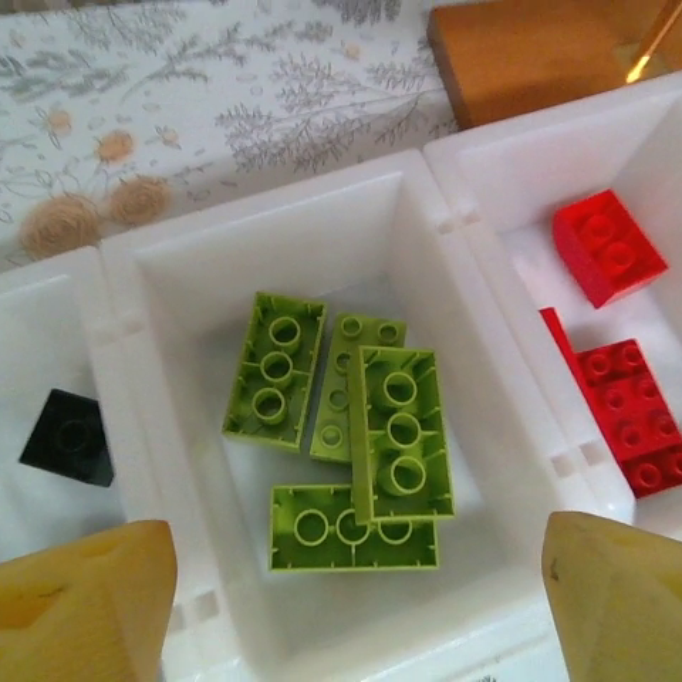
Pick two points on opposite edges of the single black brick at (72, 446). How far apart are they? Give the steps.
Physical span ~ 3.2 cm
Edge pixels: (63, 477), (88, 398)
Span in pixels = sqrt((88 - 63)**2 + (477 - 398)**2) = 83 px
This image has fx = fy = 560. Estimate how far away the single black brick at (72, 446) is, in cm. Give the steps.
Depth = focal length * physical span / span in pixels = 560 * 3.2 / 83 = 21.6 cm
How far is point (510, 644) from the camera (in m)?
0.188
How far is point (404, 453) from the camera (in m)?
0.205
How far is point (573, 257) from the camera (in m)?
0.265
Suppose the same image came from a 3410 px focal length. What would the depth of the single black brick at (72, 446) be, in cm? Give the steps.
Depth = focal length * physical span / span in pixels = 3410 * 3.2 / 83 = 131.5 cm
